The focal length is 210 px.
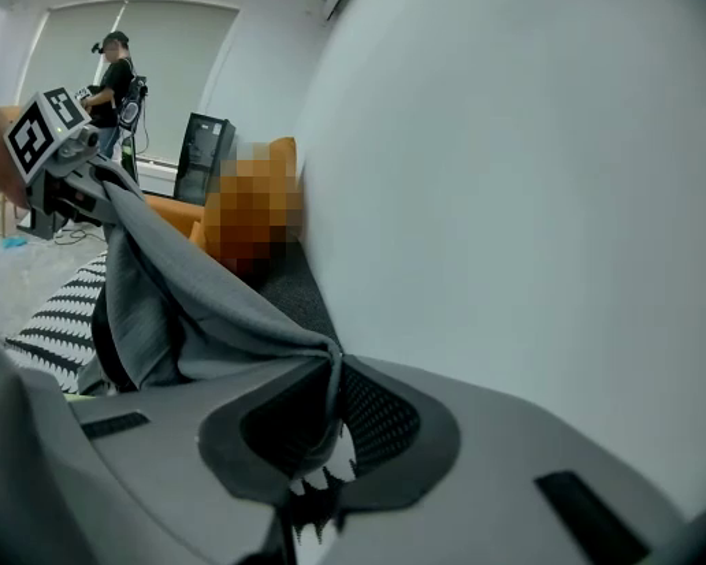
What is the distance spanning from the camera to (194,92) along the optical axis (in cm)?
127.1

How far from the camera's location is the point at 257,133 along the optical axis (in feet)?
5.411

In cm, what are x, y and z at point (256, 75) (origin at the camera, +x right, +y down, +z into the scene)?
(-94.0, -204.1, 133.6)

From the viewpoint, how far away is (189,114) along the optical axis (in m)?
1.385

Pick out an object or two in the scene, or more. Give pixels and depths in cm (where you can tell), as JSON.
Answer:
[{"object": "person", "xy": [114, 70]}, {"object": "dark upright cabinet", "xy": [204, 141], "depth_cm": 130.4}]

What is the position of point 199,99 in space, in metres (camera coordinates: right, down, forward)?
(-1.604, -1.892, 1.328)

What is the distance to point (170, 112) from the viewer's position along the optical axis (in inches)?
50.93

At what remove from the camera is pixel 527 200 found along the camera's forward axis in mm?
113

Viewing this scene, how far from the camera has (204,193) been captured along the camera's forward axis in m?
1.555

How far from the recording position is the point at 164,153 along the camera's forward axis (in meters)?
1.529

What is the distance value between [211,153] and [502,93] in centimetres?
211.7

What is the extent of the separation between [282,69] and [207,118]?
94.3 centimetres

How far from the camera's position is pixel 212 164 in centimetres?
144.0
